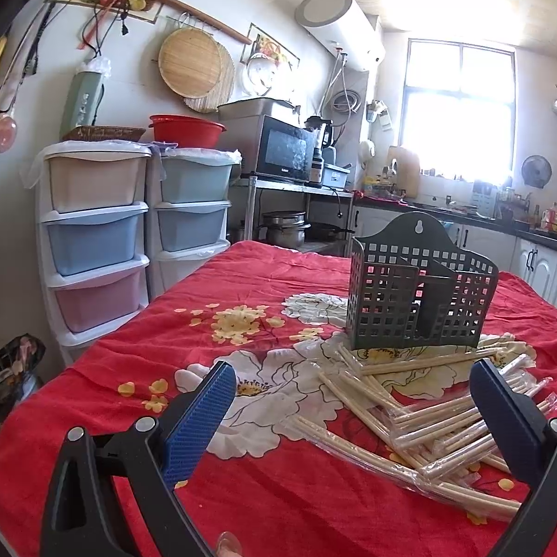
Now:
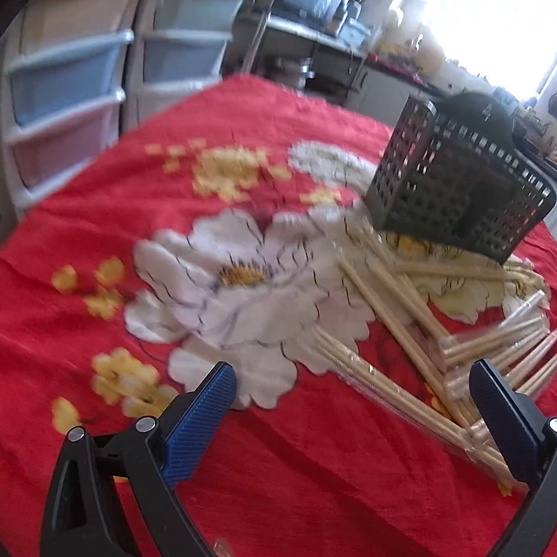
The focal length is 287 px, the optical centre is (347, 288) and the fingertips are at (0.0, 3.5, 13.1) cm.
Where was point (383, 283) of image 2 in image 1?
[349, 384]
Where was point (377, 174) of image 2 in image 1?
[348, 307]
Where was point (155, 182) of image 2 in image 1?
[185, 334]
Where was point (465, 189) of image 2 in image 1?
[409, 297]
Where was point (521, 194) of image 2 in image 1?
[471, 283]
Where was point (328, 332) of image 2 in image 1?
[304, 417]
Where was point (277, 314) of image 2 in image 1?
[269, 409]
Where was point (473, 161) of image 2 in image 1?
[408, 273]
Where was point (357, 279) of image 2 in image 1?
[329, 384]
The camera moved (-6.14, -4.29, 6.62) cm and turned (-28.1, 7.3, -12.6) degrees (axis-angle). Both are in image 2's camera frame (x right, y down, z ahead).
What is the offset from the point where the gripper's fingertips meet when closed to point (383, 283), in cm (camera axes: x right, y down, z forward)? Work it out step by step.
In image 1: (349, 384)
Lens distortion: small
Without the rotation = (349, 384) rotated by (28.1, -7.3, 12.6) degrees = (307, 235)
Shift in x = 307 - 383 = -76 px
Pixels from centre = 307 - 347 = -40 px
Depth = (focal length * move right - pixels from centre * move ahead) / shift = (287 * (-6.14) - (-40) * 6.62) / (-76) = (-1762.18 - (-264.8)) / (-76) = -1497.38 / (-76) = 19.7 cm
Right of the camera = (x - centre x) * depth / focal length = (383 - 347) * 19.7 / 287 = 2.5 cm
Down from the camera = (y - centre y) * depth / focal length = (283 - 288) * 19.7 / 287 = -0.3 cm
Offset = (right, down, depth) - fingertips = (2.5, -0.3, 19.7) - (0.0, 3.5, 13.1) = (2.5, -3.8, 6.6) cm
Would the fingertips close on that exact spot? no
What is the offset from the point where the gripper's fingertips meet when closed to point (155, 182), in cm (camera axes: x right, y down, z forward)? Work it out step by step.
In image 1: (185, 334)
Lens distortion: too large to triangulate
Depth ~ 18.6 cm
Right of the camera ~ -15.9 cm
Down from the camera ~ -8.8 cm
Offset = (right, down, depth) - fingertips = (-15.9, -8.8, 18.6) - (0.0, 3.5, 13.1) = (-15.9, -12.3, 5.5) cm
Would the fingertips close on that exact spot? no
